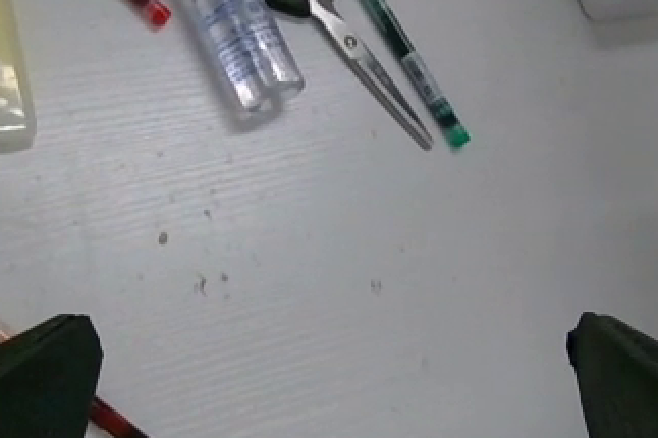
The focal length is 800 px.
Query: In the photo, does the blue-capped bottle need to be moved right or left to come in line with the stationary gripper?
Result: right
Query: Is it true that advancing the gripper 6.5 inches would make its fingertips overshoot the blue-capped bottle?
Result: nope
